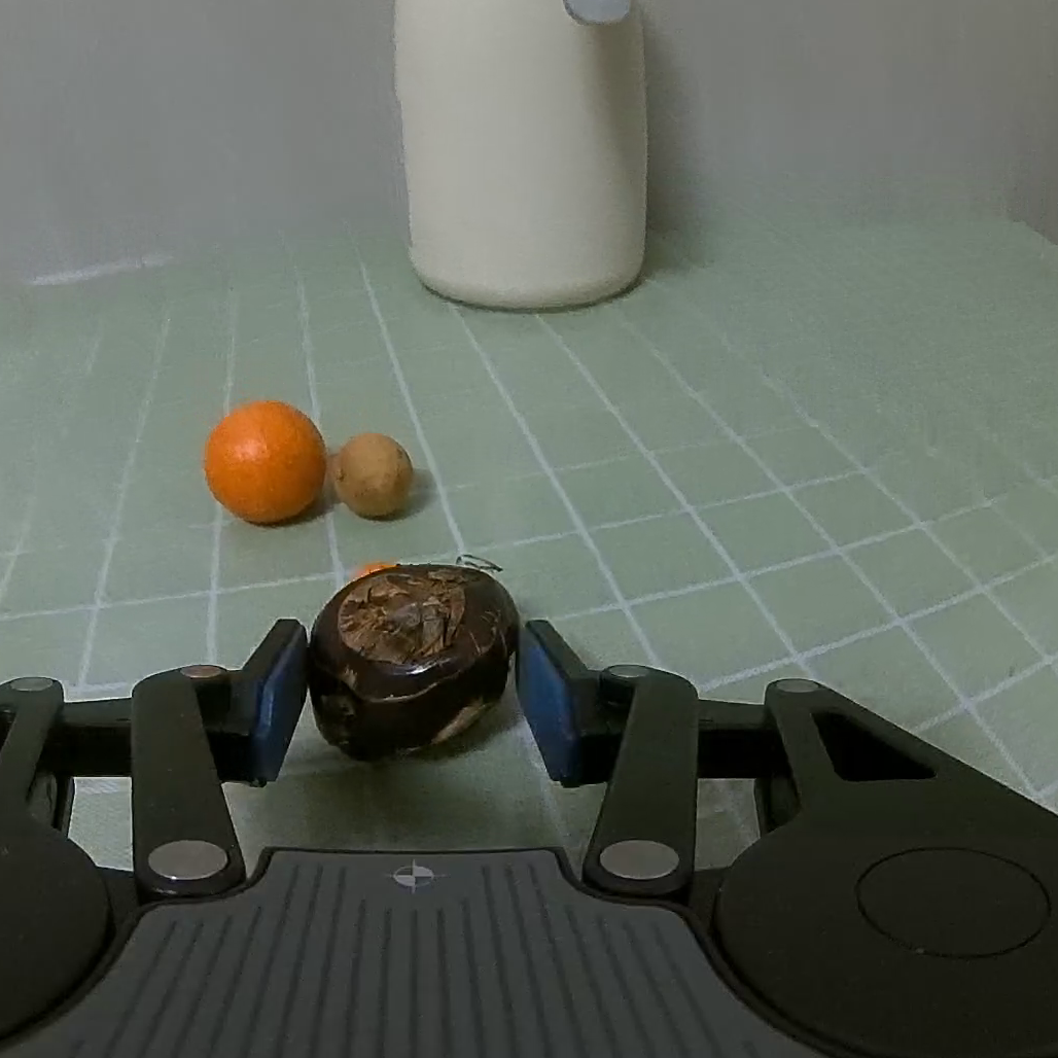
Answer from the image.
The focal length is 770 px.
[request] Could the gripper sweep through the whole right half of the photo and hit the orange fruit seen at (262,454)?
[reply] no
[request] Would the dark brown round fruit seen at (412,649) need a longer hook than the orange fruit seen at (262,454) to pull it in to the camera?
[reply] no
